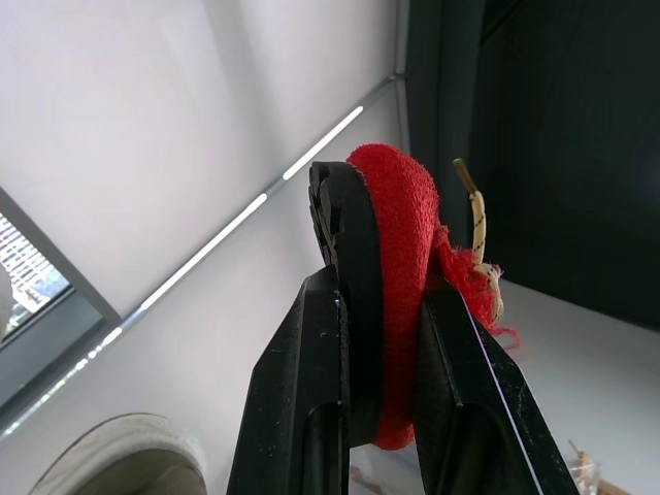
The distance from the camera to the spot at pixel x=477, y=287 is 10 centimeters.
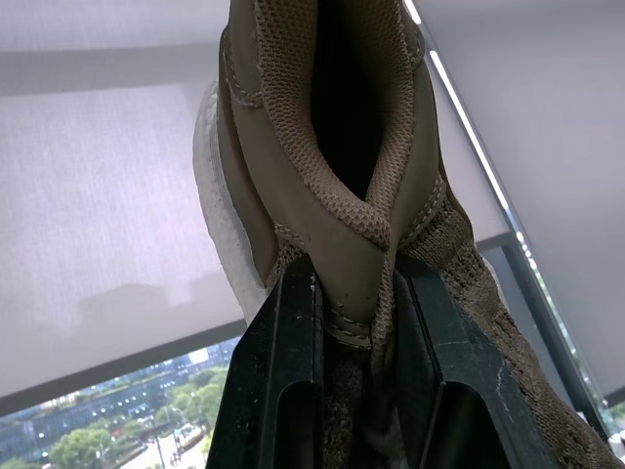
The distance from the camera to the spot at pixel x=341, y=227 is 7 centimeters.
